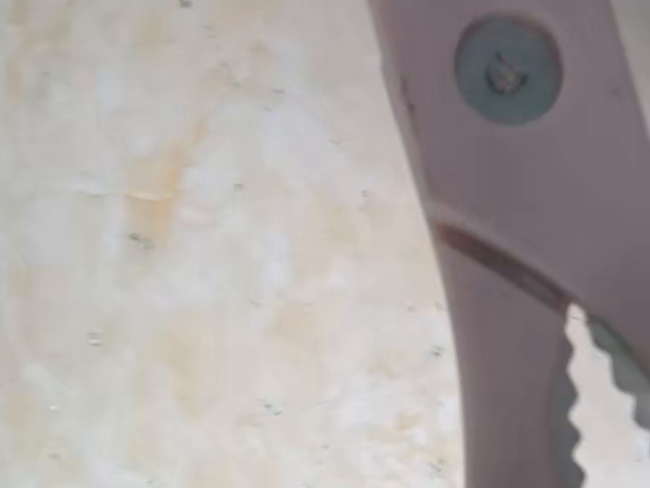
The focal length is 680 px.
depth of the spot at [8, 486]: 357 mm.
depth of the spot at [284, 55]: 243 mm.
depth of the spot at [359, 468]: 244 mm.
depth of the spot at [224, 172]: 262 mm.
